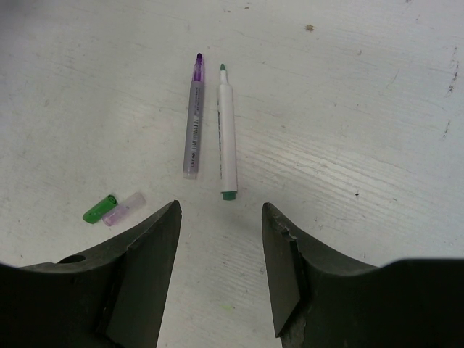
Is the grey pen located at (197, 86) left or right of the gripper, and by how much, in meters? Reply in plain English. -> Measured sideways from the fingers, the position of the grey pen located at (197, 86) is 0.023 meters left.
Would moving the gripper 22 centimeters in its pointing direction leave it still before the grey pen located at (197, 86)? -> no
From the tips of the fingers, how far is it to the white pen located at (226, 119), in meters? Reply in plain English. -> From the end effector fingertips to the white pen located at (226, 119) it is 0.103 meters.
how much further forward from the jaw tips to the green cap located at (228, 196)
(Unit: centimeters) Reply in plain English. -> In the gripper's forward direction, the gap from the tips to the green cap located at (228, 196) measures 5.2 centimeters.
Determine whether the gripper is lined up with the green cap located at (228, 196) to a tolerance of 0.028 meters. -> no
